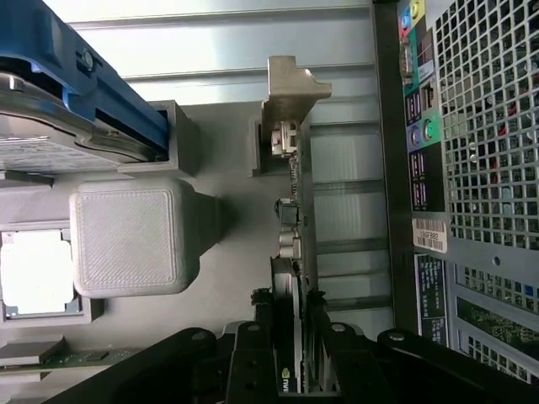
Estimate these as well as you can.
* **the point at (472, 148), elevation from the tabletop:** 7.9 cm
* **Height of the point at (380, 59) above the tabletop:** 1.9 cm
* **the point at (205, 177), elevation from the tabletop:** 0.0 cm
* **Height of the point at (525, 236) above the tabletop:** 10.7 cm
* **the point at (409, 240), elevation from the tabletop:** 1.8 cm
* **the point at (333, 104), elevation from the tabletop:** 0.0 cm
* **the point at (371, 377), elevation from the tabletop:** 14.6 cm
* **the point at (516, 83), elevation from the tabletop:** 10.8 cm
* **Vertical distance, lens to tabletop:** 22.2 cm
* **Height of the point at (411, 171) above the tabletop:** 2.3 cm
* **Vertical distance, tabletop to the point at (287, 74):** 12.5 cm
